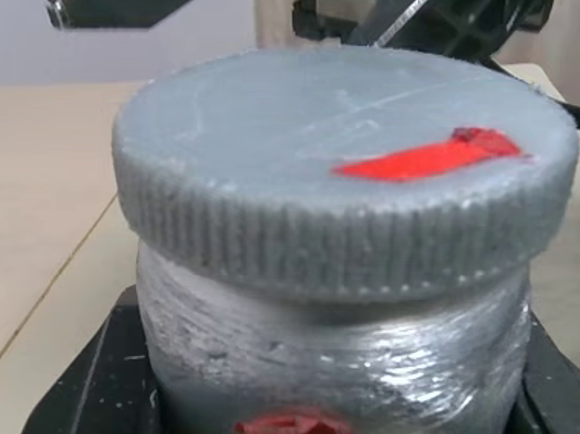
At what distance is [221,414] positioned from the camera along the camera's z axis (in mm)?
60

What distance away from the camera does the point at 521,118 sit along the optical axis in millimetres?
64

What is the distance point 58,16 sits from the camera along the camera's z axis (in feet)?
0.338

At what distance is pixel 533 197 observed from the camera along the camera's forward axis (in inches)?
2.16

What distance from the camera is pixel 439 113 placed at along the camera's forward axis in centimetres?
6.5

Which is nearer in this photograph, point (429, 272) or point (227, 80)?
point (429, 272)

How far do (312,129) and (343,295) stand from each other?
1.9 centimetres

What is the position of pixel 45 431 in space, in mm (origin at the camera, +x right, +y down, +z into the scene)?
(-25, 22, 59)

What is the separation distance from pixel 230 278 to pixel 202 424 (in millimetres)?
20

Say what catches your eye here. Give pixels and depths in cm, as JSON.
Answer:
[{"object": "lid", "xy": [346, 167], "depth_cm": 5.5}]

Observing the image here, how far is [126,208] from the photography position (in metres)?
0.059

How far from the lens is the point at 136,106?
2.58 inches

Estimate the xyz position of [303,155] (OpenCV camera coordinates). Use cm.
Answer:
(0.1, -0.6, 5.7)

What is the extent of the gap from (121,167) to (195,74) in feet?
0.067

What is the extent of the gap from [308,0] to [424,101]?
0.095 metres

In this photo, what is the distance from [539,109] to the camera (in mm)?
67

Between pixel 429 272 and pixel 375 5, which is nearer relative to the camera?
pixel 429 272
